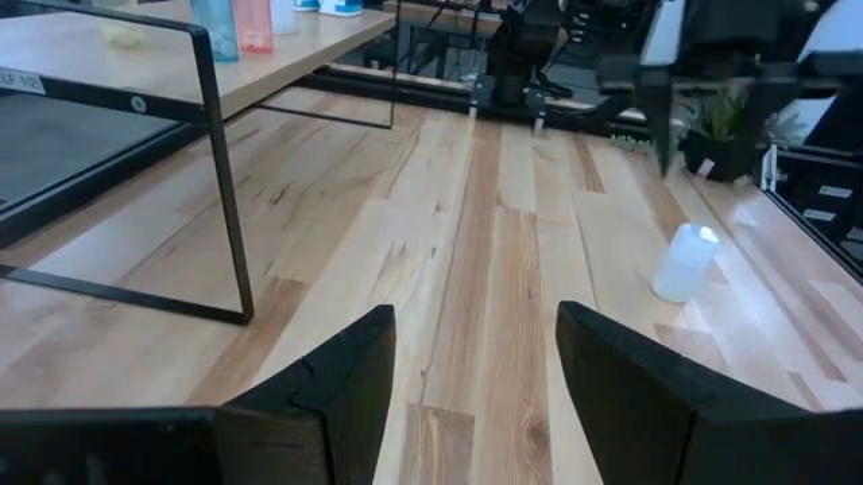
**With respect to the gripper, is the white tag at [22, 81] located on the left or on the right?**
I'm going with left.

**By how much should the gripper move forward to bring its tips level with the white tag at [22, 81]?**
5.2 in along the approach axis.

